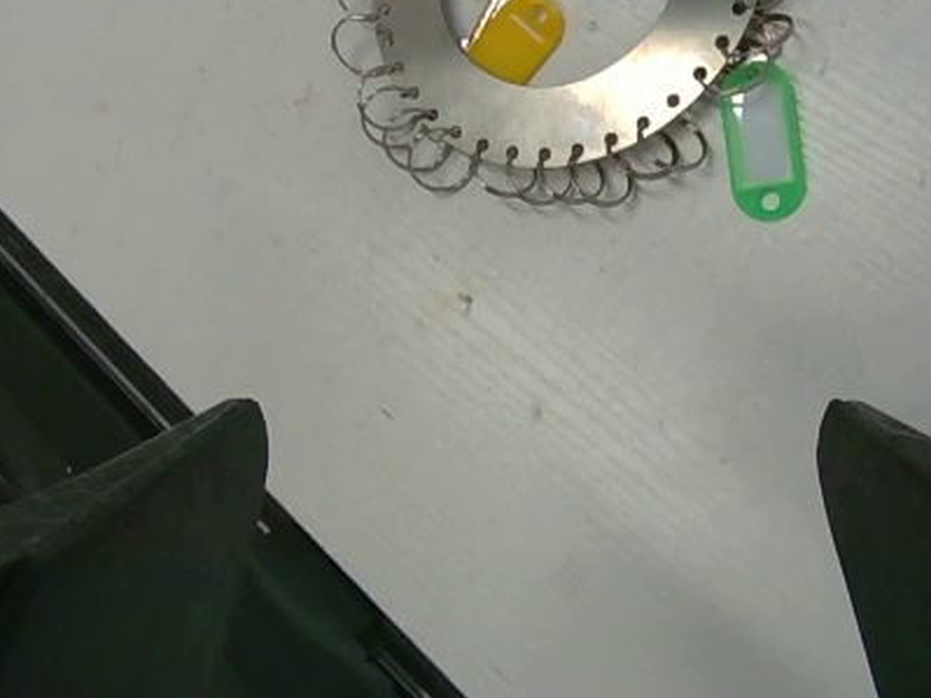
From where this photo was taken, how far away is the green-tagged key at 761,122 (centimeters)? No need to be exact. Answer in a sentence.
The green-tagged key at 761,122 is at a depth of 28 cm.
Tell me how wide the yellow tag at 519,40 is. Measure in centimeters. No need to be exact. Answer in a sentence.
In reality, the yellow tag at 519,40 is 3 cm wide.
Give me the width of the green-tagged key at 761,122, please. Measure in centimeters. No need to be exact. Answer in a sentence.
From the image, the width of the green-tagged key at 761,122 is estimated at 2 cm.
